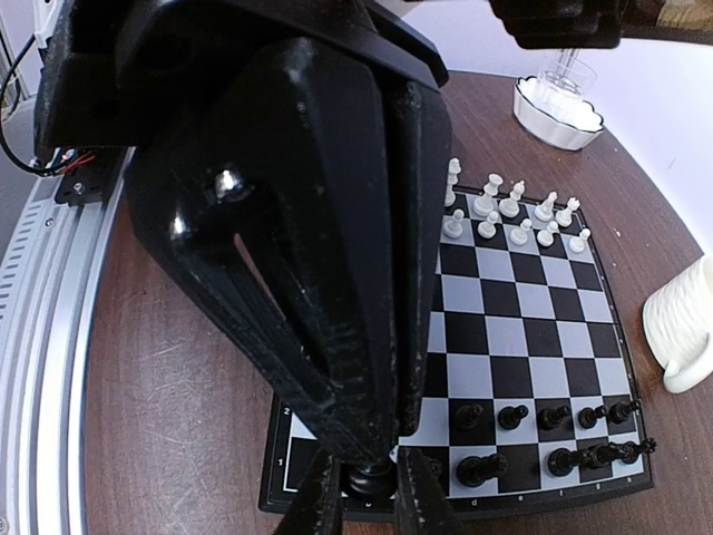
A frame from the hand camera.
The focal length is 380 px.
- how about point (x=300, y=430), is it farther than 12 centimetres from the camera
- Yes.
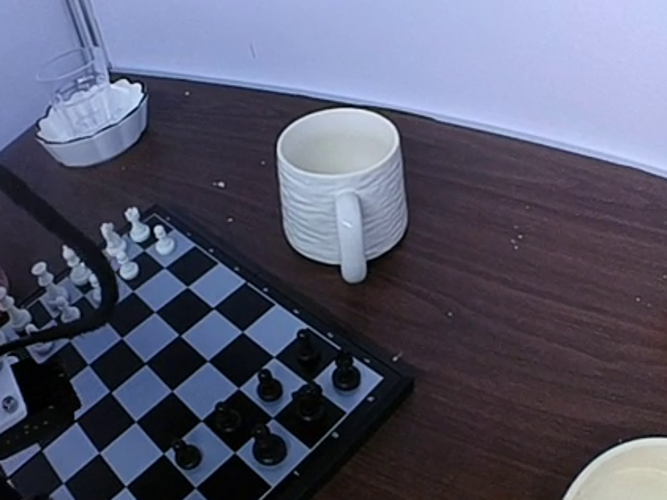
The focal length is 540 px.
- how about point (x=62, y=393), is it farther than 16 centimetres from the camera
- Yes.
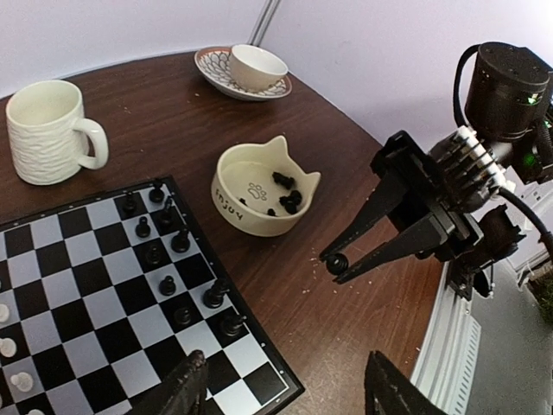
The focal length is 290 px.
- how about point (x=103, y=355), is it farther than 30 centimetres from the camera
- No.
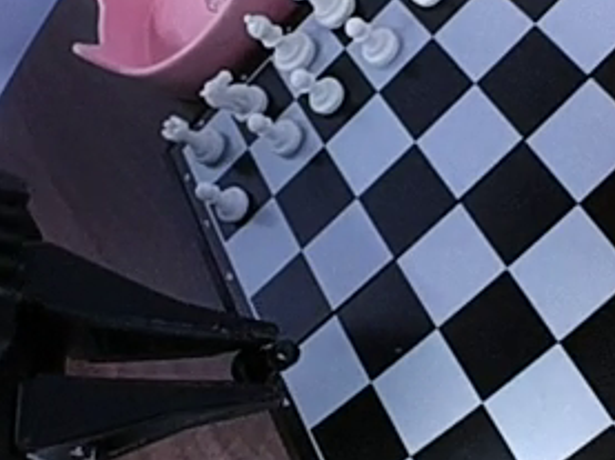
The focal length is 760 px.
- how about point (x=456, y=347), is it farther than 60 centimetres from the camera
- No.
